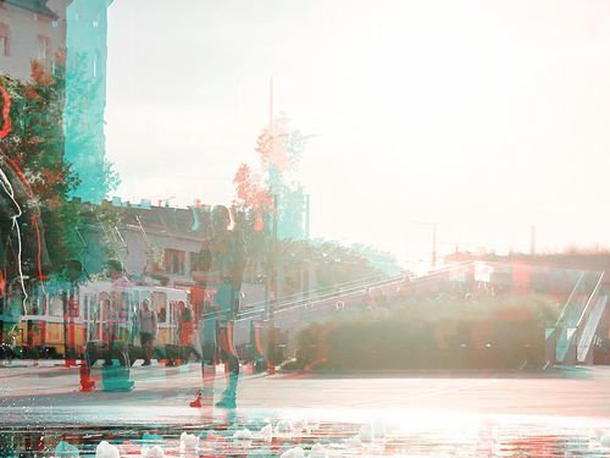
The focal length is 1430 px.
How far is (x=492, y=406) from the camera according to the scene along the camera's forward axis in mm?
16601

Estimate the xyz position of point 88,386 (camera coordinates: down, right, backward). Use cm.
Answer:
(236, -325, -2138)

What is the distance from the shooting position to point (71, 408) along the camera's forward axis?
15.3m

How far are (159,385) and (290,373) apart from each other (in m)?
7.33

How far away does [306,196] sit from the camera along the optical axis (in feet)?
197

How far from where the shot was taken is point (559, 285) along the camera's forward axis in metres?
61.2

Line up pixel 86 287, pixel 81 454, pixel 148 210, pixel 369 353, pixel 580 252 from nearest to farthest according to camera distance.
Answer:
1. pixel 81 454
2. pixel 369 353
3. pixel 86 287
4. pixel 580 252
5. pixel 148 210

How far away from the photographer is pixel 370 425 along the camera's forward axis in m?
11.6

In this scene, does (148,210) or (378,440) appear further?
(148,210)

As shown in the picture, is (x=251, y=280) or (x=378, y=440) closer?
(x=378, y=440)

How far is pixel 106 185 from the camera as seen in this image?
53675mm

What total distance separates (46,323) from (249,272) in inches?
982

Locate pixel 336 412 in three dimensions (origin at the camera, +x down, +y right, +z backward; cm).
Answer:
(190, 32, -1474)

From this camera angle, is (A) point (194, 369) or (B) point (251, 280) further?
(B) point (251, 280)

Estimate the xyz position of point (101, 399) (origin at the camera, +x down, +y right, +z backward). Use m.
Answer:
(2.12, -2.52, -17.67)

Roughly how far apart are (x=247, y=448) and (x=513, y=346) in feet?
78.2

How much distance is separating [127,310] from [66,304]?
3075 mm

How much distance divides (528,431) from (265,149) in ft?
144

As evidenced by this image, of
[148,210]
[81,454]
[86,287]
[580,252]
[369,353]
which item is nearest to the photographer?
[81,454]

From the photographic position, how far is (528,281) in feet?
204

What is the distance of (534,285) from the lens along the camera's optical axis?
62219 millimetres

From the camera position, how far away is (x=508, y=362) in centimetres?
3296

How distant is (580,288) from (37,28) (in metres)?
26.6
